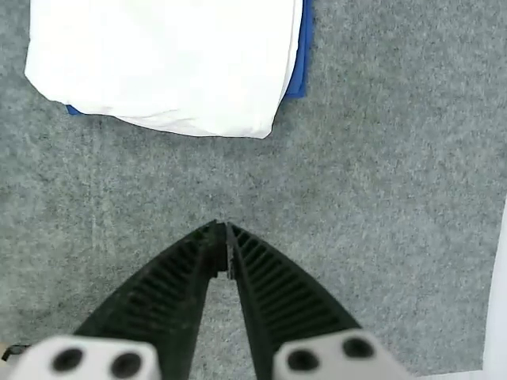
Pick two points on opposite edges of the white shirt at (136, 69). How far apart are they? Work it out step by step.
True size ≈ 18.3 cm
Endpoints: (24, 69), (306, 69)
Apparent size = 306 - 24 = 282 px
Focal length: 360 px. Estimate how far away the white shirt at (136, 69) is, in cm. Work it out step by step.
Depth = focal length × true size / apparent size = 360 × 18.3 / 282 = 23.4 cm
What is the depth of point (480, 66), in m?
0.341
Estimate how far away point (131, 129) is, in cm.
26.1
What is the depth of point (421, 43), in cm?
32.1
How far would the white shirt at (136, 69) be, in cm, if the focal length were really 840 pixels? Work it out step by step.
Depth = focal length × true size / apparent size = 840 × 18.3 / 282 = 54.5 cm
